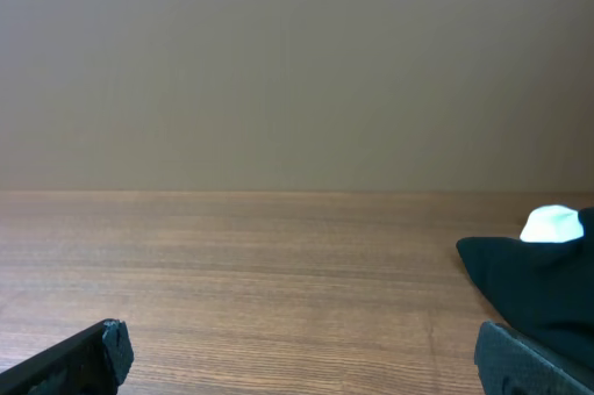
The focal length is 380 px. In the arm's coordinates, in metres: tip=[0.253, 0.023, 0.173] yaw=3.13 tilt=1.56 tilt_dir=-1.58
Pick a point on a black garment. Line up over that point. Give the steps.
Black garment: at (584, 291)
Spot straight below the gripper: below the picture
Error right in the picture: about 0.260 m
Error up in the picture: about 0.217 m
Picture right, in the arm's axes = (cos(yaw), sin(yaw)) = (cos(3.13), sin(3.13)) = (-1.000, 0.012)
Picture up, in the arm's axes = (-sin(yaw), cos(yaw)) = (-0.012, -1.000)
Move = error right * picture right + error up * picture up = 0.260 * (-1.000, 0.012) + 0.217 * (-0.012, -1.000) = (-0.263, -0.214) m
Target = tip + move = (0.253, 0.023) + (-0.263, -0.214) = (-0.010, -0.191) m
Distance to move = sqrt((-0.263)^2 + (-0.214)^2) = 0.339 m
Lined up before the move (within 0.02 m)? 0.339 >= 0.02, so no
